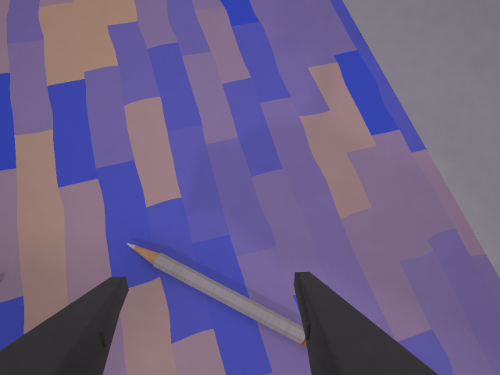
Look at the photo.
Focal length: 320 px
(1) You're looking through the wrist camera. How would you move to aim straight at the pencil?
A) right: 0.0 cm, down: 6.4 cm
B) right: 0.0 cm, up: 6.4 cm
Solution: A) right: 0.0 cm, down: 6.4 cm
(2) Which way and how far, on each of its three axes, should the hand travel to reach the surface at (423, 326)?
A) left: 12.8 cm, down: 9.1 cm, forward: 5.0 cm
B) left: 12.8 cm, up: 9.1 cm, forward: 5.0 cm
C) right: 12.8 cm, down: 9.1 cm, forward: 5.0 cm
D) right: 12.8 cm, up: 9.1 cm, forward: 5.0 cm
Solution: C) right: 12.8 cm, down: 9.1 cm, forward: 5.0 cm
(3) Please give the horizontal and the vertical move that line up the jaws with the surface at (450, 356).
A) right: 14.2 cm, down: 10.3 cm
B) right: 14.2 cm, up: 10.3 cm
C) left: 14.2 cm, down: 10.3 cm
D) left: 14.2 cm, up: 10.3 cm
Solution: A) right: 14.2 cm, down: 10.3 cm
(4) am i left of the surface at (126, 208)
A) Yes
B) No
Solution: B) No
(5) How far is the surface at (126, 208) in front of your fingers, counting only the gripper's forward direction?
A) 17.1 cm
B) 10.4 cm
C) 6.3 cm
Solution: B) 10.4 cm
